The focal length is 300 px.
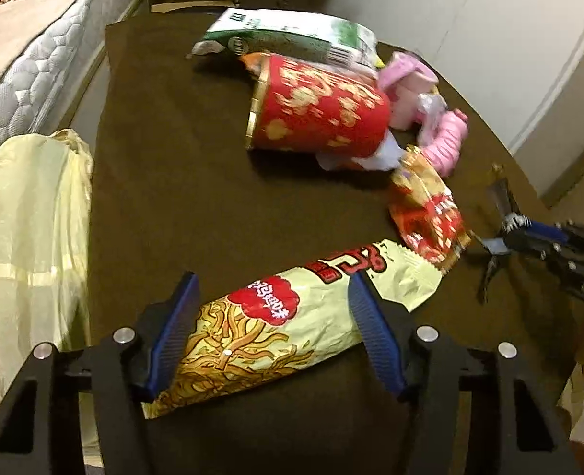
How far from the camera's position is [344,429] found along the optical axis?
4.86 inches

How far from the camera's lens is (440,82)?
42.7 centimetres

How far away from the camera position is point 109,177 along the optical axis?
153 millimetres

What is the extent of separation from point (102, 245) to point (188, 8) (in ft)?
3.23

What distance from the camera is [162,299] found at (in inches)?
5.17

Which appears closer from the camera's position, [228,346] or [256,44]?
[228,346]

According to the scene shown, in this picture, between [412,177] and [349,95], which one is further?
[412,177]

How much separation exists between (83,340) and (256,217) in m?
0.12

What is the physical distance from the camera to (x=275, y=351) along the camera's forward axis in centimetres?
10.7

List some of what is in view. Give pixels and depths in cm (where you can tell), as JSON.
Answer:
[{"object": "long yellow noodle-snack packet", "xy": [291, 317], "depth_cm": 11.4}, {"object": "green-and-white bag", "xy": [291, 37], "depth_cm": 20.0}, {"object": "pale yellow plastic bag", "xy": [8, 236]}, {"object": "bed", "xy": [51, 44], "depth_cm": 26.2}]

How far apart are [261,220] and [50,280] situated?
129 mm

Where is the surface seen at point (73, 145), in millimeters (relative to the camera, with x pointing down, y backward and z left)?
(-64, -164, 160)

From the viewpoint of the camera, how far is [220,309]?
112 mm

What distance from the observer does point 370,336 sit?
0.09m

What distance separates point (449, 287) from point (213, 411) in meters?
0.17

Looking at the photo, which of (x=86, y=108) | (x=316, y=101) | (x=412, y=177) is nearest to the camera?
(x=316, y=101)

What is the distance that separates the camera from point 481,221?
24.1 cm

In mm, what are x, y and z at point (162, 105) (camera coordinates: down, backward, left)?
(-101, -196, 101)
